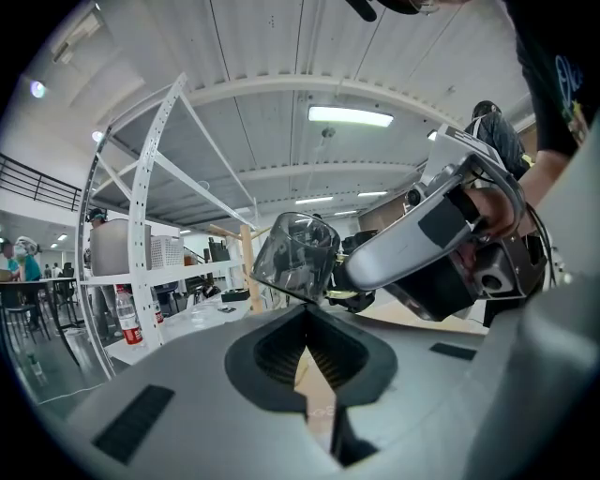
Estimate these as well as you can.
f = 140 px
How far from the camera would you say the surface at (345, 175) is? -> 3650 millimeters
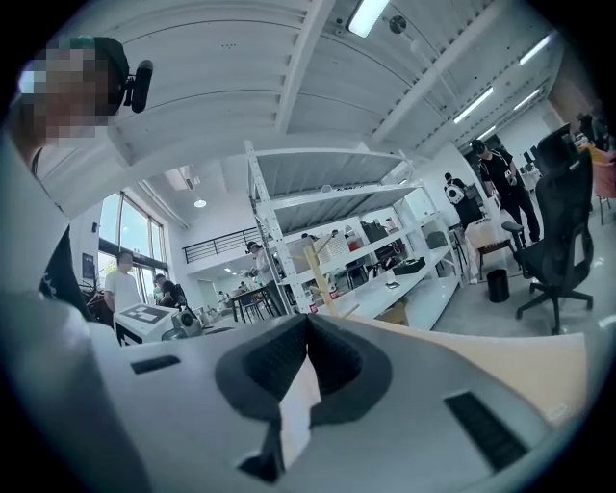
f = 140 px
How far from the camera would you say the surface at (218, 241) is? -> 5676 millimeters
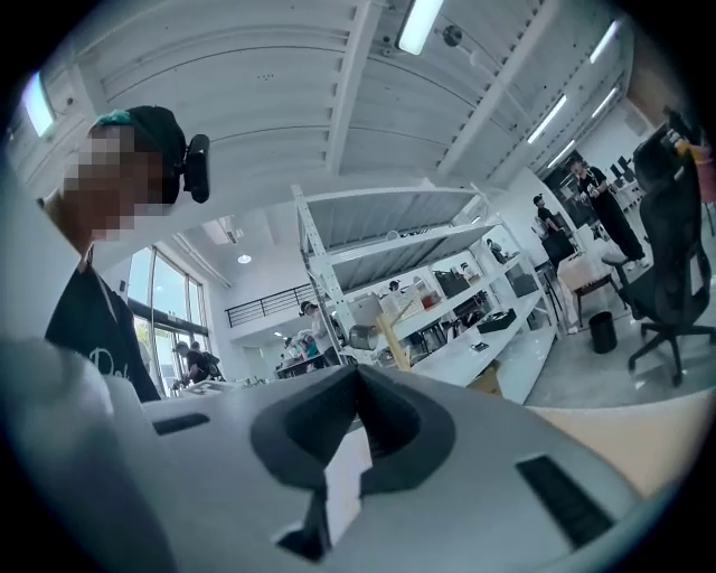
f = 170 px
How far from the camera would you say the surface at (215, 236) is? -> 4115 millimeters
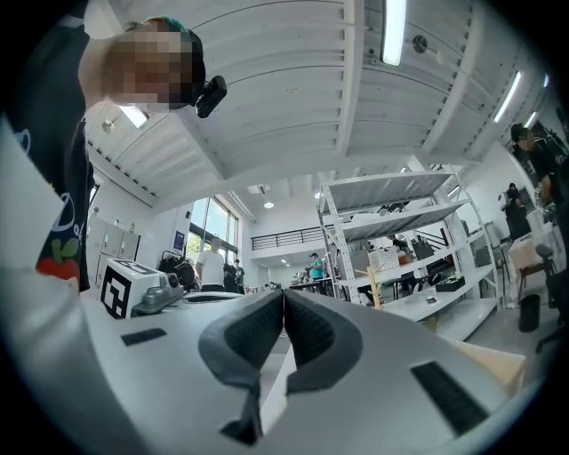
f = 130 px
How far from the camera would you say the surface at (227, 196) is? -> 5443 millimeters
